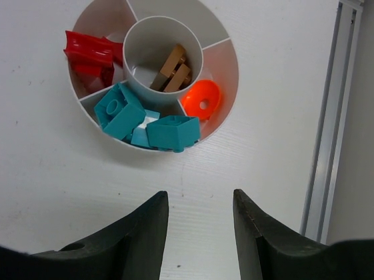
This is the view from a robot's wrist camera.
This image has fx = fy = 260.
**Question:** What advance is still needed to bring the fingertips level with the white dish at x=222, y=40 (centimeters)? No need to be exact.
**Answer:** About 17 centimeters

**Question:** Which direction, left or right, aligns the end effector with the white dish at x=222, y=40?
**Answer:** Right

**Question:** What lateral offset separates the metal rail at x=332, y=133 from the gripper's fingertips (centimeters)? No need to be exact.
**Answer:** Right 20 centimeters

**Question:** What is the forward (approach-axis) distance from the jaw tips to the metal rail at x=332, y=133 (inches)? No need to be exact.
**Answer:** About 9 inches

